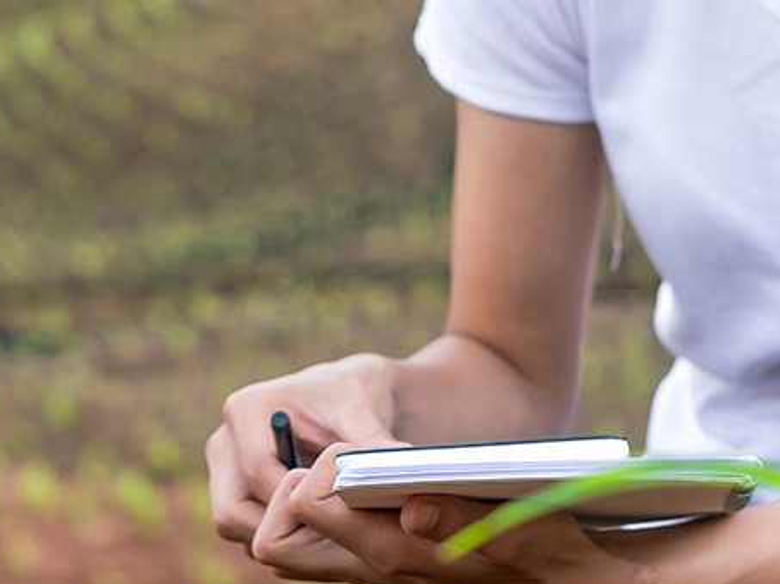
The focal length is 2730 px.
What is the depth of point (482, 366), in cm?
144.7
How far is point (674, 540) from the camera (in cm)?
122.7
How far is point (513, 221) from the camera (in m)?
1.428
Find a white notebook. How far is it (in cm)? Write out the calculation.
Location: (546, 472)
Edges: (334, 465), (755, 484)
Size in the image = √((755 - 334)² + (484 - 465)²) = 421 px
Physical size ≈ 17.3 cm
Depth = focal length × physical size / size in the image = 2730 × 17.3 / 421 = 112.2 cm
